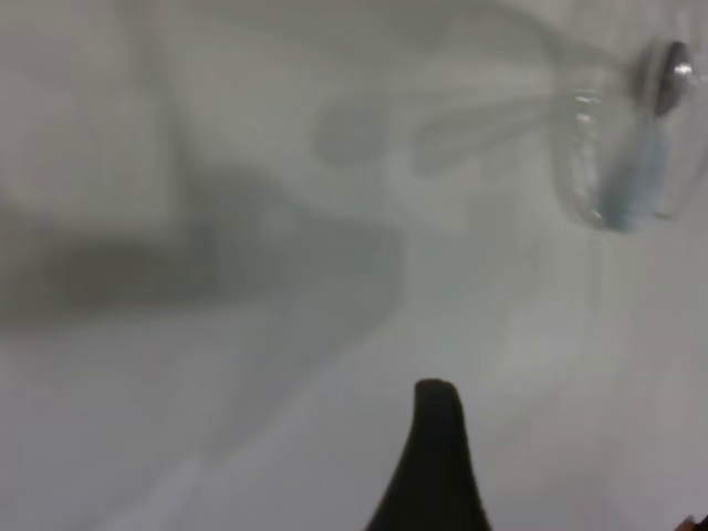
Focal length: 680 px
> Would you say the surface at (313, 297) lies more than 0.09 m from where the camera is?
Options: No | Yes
Yes
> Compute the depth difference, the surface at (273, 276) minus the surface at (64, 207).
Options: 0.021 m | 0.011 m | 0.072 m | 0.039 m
0.039 m
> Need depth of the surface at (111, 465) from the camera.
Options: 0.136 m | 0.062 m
0.136 m
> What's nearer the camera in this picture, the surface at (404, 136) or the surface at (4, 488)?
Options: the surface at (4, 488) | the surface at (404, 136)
the surface at (4, 488)
